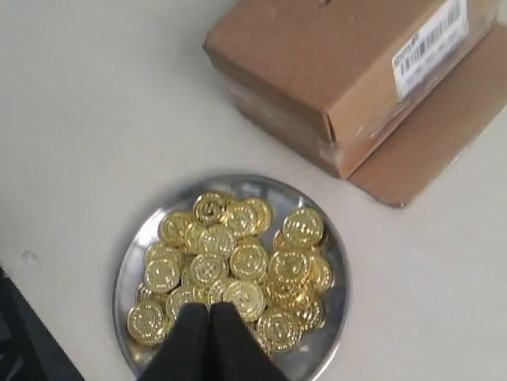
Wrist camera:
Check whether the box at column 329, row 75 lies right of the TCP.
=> yes
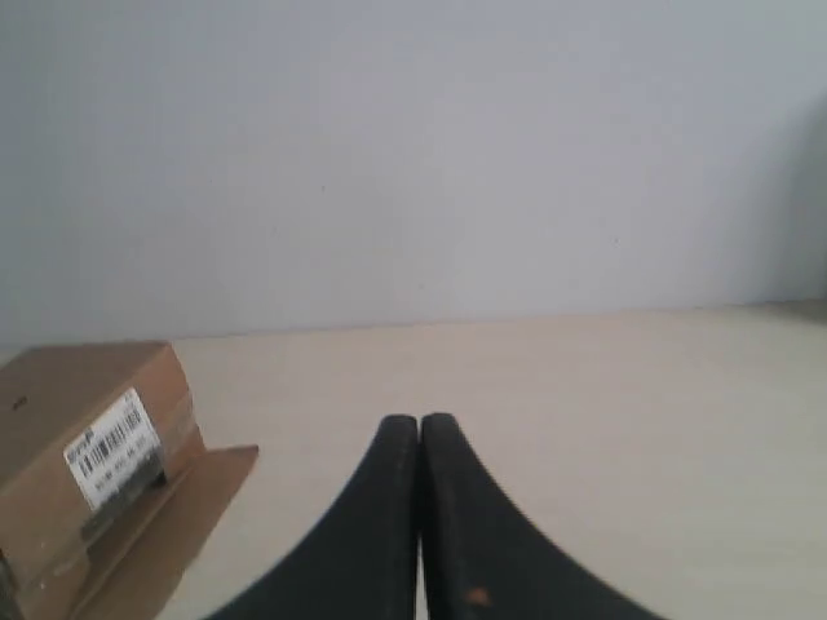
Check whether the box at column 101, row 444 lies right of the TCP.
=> no
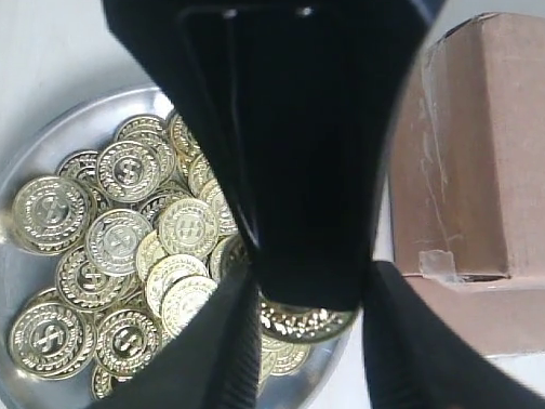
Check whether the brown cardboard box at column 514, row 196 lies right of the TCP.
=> yes
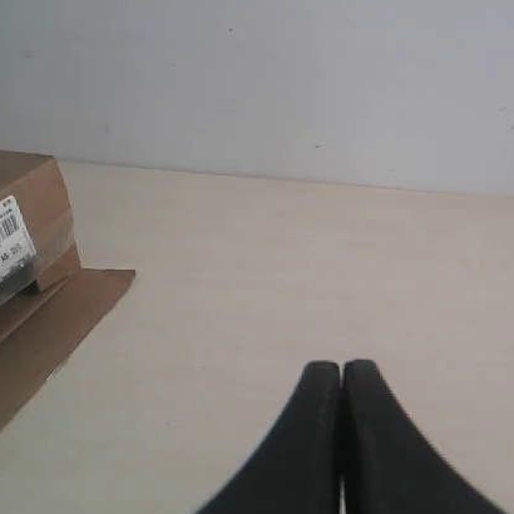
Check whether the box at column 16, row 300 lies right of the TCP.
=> no
